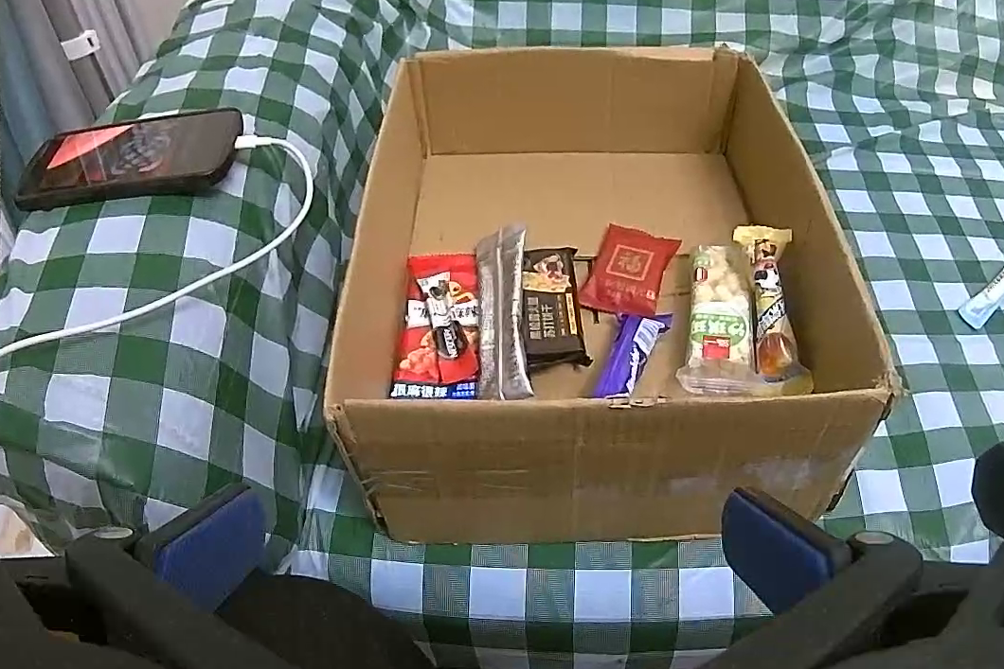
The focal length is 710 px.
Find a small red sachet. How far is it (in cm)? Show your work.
Position in the image: (631, 263)
Edges: (594, 260), (660, 283)
Apparent size = sqrt((660 - 594)^2 + (283 - 260)^2) = 70 px
True size ≈ 4.9 cm
Depth = focal length * true size / apparent size = 710 * 4.9 / 70 = 49.7 cm
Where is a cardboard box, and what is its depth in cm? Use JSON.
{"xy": [567, 143], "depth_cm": 58.9}
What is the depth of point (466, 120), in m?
0.57
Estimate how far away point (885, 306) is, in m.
0.49
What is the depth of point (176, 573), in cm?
10.0
